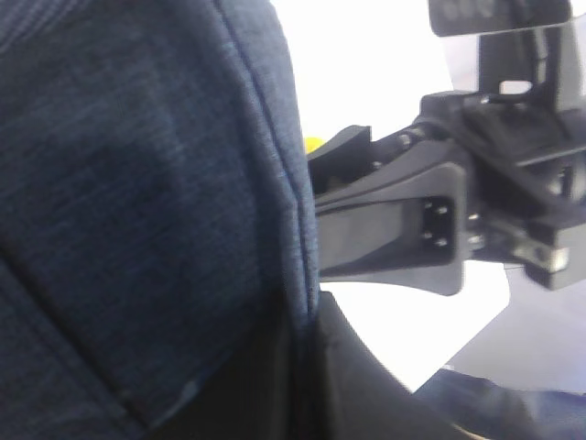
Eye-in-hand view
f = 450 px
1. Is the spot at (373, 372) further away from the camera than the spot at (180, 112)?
No
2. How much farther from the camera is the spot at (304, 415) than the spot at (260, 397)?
24 millimetres
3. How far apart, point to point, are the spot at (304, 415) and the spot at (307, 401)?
3 millimetres
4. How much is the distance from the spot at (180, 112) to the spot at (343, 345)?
61 millimetres
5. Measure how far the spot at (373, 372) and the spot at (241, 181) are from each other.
50 millimetres
